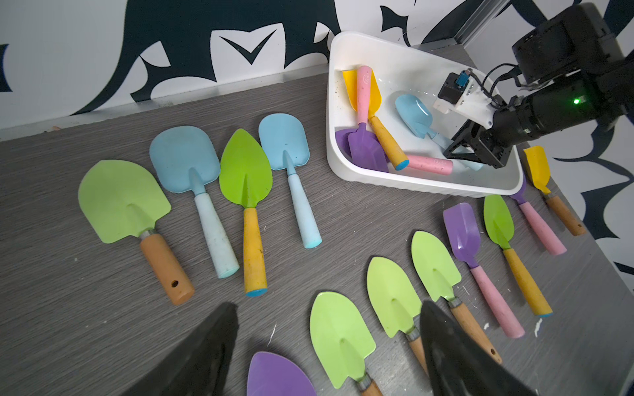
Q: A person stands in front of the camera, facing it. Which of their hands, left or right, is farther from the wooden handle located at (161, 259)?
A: left
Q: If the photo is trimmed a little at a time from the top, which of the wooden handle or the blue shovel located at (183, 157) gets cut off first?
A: the blue shovel
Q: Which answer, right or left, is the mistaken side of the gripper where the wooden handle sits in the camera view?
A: right
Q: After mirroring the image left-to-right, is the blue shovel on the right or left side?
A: right
